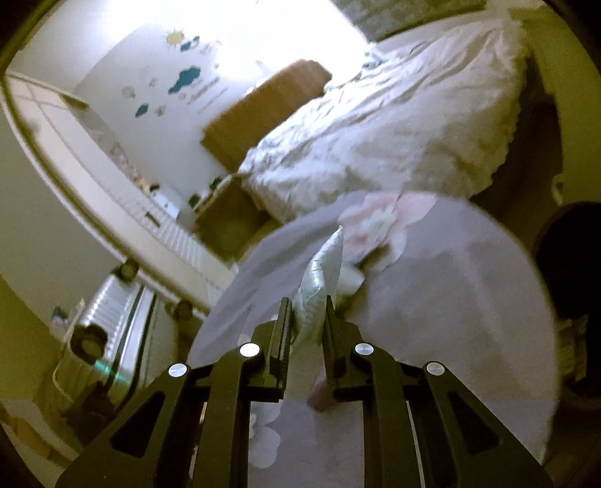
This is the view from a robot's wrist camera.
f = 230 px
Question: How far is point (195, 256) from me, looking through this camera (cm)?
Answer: 137.6

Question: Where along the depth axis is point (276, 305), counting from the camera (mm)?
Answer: 365

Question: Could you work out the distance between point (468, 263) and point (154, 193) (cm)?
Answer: 238.1

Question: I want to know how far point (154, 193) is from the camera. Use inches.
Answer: 73.5

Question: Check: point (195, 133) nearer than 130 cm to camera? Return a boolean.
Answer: False

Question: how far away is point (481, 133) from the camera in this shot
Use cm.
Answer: 43.7

